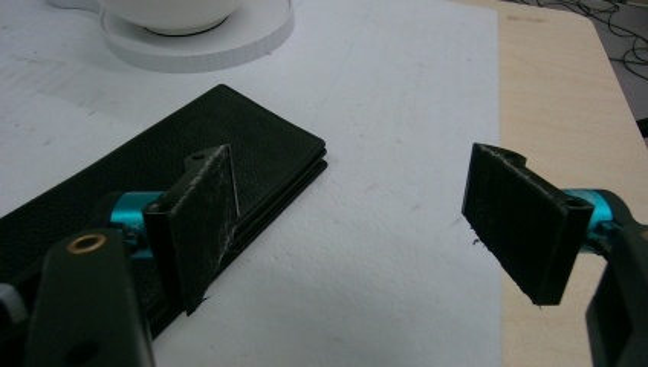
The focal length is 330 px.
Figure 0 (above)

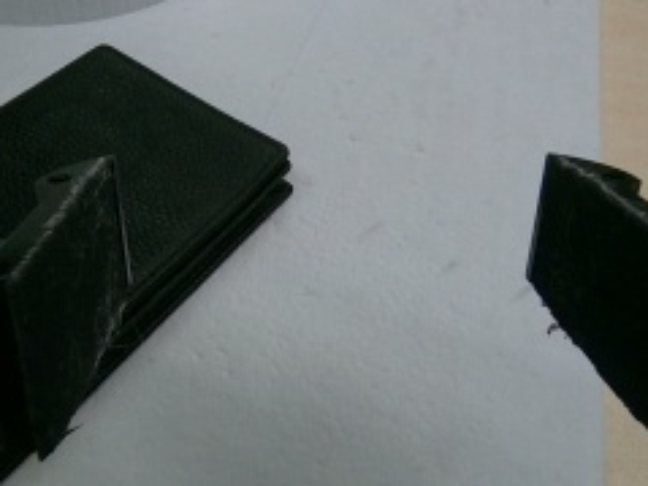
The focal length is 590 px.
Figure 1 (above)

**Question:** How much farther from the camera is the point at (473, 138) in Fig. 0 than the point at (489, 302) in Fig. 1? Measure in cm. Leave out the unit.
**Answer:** 4.1

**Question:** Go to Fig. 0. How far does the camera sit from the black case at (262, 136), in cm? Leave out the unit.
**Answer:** 19.0

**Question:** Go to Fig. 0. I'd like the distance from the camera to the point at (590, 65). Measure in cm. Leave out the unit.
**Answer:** 31.2

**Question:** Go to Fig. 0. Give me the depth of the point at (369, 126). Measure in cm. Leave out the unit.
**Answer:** 22.4

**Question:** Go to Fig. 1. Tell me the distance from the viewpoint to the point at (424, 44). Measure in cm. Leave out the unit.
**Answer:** 25.5

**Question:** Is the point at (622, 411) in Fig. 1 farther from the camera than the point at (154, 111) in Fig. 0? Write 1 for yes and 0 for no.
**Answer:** 0

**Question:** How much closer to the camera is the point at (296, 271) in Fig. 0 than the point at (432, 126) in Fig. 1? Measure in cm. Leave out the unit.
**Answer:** 6.5

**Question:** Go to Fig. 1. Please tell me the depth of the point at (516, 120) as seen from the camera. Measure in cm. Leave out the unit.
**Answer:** 22.9

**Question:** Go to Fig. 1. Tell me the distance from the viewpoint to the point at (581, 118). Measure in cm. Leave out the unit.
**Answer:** 23.3

